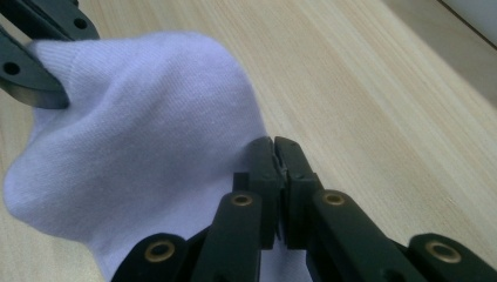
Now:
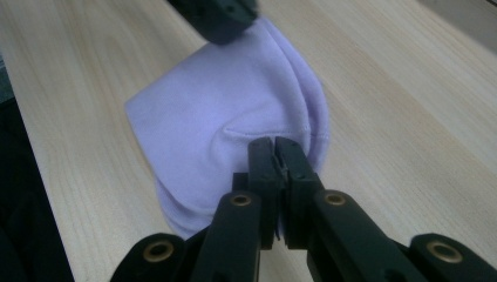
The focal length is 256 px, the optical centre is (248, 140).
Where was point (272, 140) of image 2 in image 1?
moved
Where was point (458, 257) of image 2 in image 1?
on the gripper
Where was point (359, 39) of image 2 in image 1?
[454, 189]
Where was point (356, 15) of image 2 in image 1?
[450, 150]
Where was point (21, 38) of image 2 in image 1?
out of view
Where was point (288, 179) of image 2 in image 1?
on the gripper
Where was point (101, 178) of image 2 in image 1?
out of view
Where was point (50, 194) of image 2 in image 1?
out of view
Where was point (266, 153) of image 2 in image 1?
on the gripper
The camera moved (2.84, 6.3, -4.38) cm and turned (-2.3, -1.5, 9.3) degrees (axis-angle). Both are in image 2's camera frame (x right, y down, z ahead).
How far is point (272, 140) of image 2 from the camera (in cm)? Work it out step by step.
In image 1: it moved, so can't triangulate
Estimated depth ≈ 9.9 cm
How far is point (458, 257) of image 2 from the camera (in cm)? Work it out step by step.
In image 1: it moves with the camera, so can't triangulate
Estimated depth ≈ 5.1 cm
